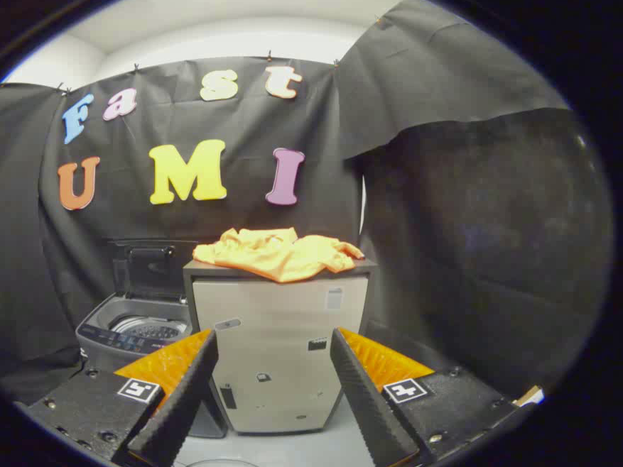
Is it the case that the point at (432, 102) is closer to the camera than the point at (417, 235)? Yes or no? Yes.
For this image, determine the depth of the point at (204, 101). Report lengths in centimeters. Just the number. 82.2
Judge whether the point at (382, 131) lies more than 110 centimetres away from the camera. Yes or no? No.
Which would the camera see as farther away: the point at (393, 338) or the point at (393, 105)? point at (393, 338)
